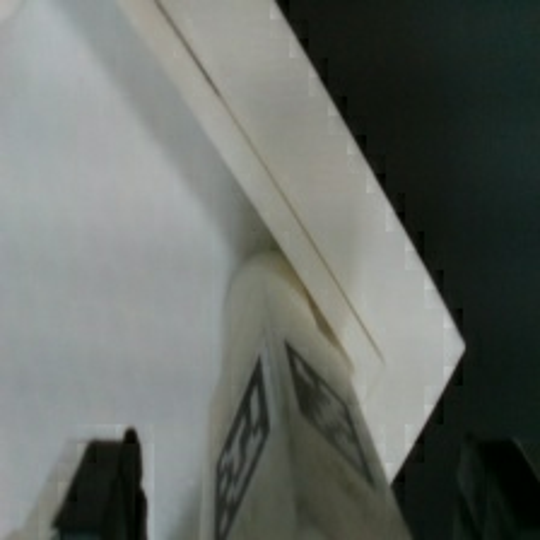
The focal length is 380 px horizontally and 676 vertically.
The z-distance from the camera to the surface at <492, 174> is 14.7 centimeters.
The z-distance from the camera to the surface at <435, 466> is 16.5 centimeters.
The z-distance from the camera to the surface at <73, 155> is 12.6 centimeters.
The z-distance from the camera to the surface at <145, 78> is 12.5 centimeters.
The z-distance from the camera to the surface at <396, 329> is 12.1 centimeters.
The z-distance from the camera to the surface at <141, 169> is 12.9 centimeters.
